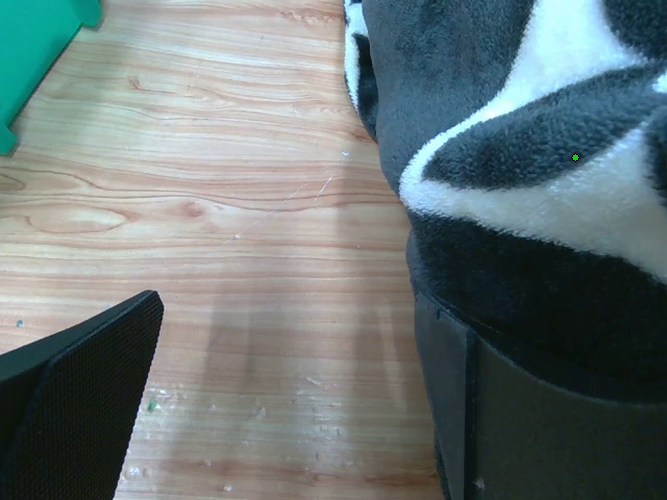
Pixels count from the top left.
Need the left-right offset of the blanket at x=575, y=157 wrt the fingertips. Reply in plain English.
Best guess: 5.6 centimeters right.

